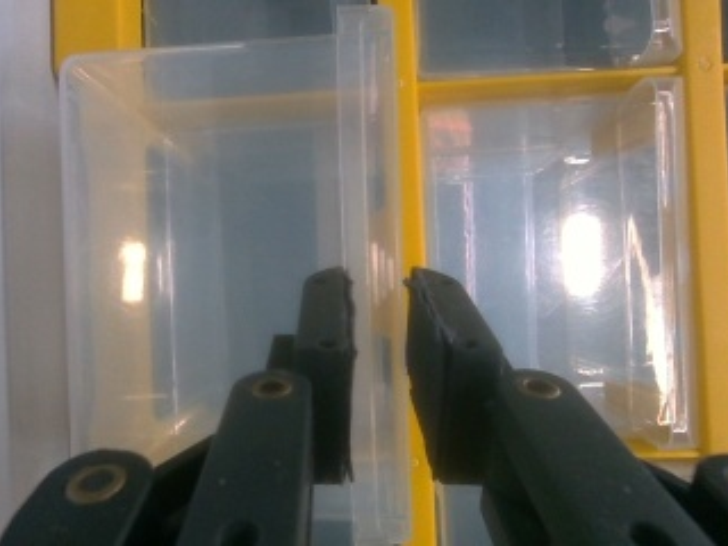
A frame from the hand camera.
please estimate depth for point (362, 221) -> 9.1 centimeters.
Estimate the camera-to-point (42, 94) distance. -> 15.3 centimeters.
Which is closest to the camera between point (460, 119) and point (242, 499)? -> Point (242, 499).
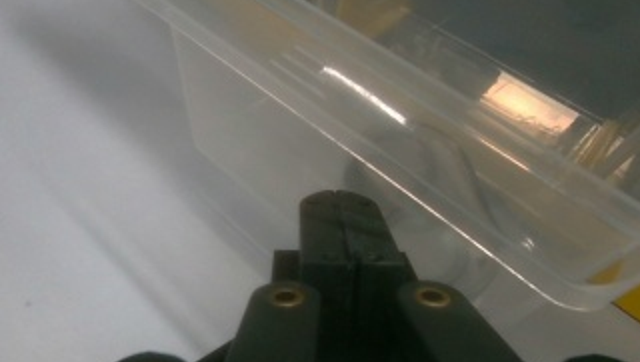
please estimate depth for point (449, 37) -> 23.6 centimeters.
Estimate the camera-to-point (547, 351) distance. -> 15.6 centimeters.
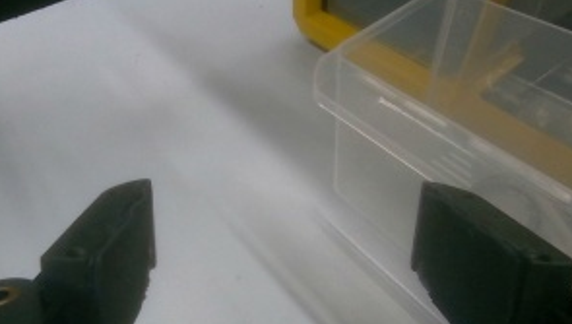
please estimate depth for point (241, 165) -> 25.2 centimeters.
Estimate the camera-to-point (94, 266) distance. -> 6.4 centimeters.
